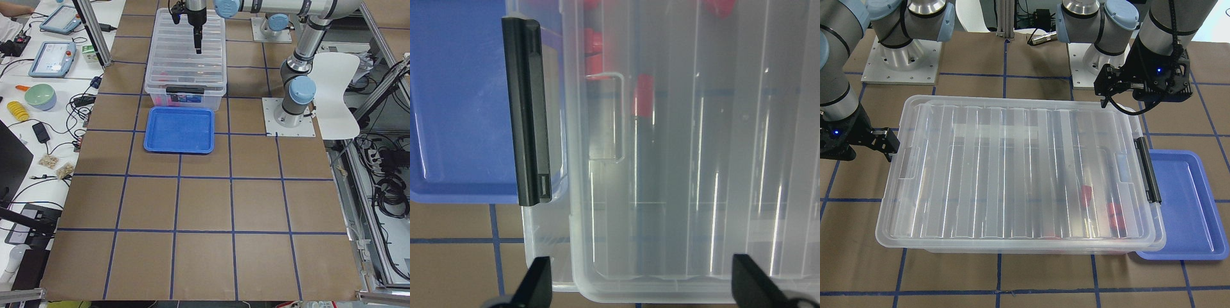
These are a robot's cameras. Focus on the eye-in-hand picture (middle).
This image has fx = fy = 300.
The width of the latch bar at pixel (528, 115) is 3 centimetres.
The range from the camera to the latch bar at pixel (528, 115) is 28 centimetres.
